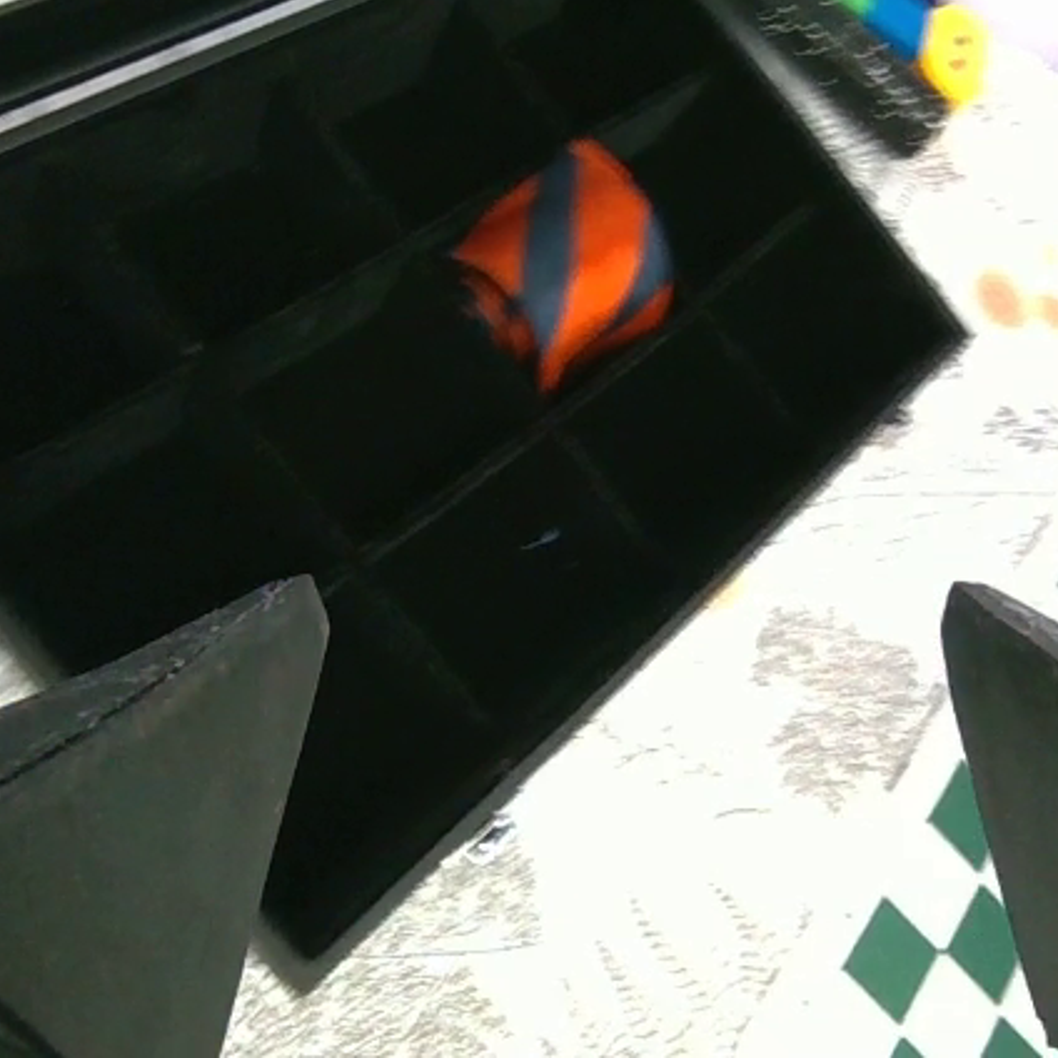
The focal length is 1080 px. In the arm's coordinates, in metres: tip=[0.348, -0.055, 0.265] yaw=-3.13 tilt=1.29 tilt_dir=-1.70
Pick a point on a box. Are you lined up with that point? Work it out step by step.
Box: at (160, 470)
Where the gripper would land if it went straight down: (299, 779)
Gap right in the picture ~ -0.059 m
Gap up in the picture ~ 0.097 m
Picture right, in the arm's axes = (cos(yaw), sin(yaw)) = (cos(-3.13), sin(-3.13)) = (-1.000, -0.012)
Picture up, in the arm's axes = (-sin(yaw), cos(yaw)) = (0.012, -1.000)
Move = gap right * picture right + gap up * picture up = -0.059 * (-1.000, -0.012) + 0.097 * (0.012, -1.000) = (0.060, -0.096) m
Goal = tip + move = (0.348, -0.055) + (0.060, -0.096) = (0.408, -0.151) m
Length of the move = sqrt(0.060**2 + (-0.096)**2) = 0.113 m
Lined up (within 0.02 m)? 0.113 >= 0.02, so no
